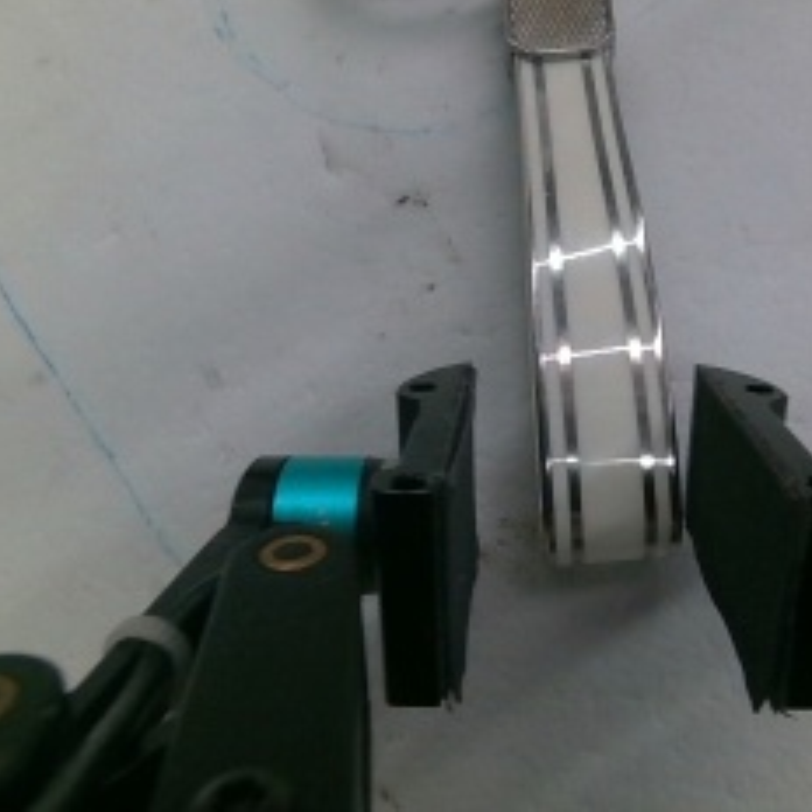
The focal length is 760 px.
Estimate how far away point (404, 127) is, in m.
0.12
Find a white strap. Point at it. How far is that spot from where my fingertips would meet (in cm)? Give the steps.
Where the fingertips would meet: pixel (576, 442), depth ≈ 11.4 cm
White strap: pixel (600, 323), depth ≈ 10.3 cm
Forward = object depth - fingertip depth = 10.3 - 11.4 = -1.1 cm
Right of the fingertips ≈ 0.2 cm
Down from the fingertips ≈ -1.7 cm
Distance = sqrt(forward^2 + right^2 + down^2) = sqrt((-1.1)^2 + 0.2^2 + (-1.7)^2) = 2.0 cm
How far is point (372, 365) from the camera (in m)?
0.12
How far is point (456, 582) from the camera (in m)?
0.08
